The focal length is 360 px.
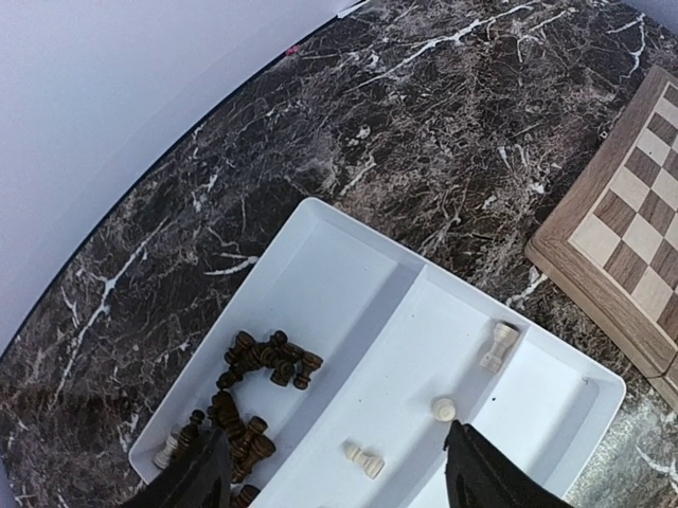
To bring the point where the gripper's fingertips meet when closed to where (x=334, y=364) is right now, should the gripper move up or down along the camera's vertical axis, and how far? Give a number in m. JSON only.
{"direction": "down", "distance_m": 0.025}

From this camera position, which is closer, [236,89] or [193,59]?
[193,59]

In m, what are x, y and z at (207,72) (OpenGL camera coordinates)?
(-0.148, 0.219, -0.382)

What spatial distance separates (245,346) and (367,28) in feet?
1.250

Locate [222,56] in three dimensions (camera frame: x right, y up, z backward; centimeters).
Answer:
(-12.9, 23.9, -38.0)

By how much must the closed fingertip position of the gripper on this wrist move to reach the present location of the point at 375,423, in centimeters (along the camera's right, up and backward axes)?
(2.9, -6.4, -14.2)

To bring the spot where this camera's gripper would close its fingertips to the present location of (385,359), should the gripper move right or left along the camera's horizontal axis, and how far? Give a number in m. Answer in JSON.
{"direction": "right", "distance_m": 0.036}

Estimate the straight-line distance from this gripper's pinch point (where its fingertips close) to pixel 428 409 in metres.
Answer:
0.159

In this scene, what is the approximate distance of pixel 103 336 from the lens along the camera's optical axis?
32.7cm

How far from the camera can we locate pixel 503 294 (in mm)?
244

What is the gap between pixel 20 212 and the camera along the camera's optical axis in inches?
12.56

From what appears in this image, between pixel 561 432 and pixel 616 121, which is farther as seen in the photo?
pixel 616 121

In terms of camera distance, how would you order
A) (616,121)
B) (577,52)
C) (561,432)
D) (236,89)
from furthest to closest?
(236,89), (577,52), (616,121), (561,432)

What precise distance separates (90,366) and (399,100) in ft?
1.389

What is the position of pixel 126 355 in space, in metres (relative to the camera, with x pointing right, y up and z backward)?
(-0.200, -0.098, -0.311)

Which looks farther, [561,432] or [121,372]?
[121,372]

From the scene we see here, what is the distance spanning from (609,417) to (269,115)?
1.308 ft

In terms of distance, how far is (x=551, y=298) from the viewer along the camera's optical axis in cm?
23.2

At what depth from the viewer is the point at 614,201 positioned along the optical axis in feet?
0.710

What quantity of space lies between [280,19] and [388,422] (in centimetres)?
45.2

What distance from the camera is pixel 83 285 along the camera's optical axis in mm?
361

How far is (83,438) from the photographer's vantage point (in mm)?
292

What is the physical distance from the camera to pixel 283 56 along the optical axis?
0.423 metres

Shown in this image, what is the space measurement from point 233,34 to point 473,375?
42.8 centimetres

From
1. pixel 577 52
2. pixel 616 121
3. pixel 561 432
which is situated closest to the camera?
pixel 561 432

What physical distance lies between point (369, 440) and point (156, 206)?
0.314 meters

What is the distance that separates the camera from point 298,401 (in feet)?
0.831
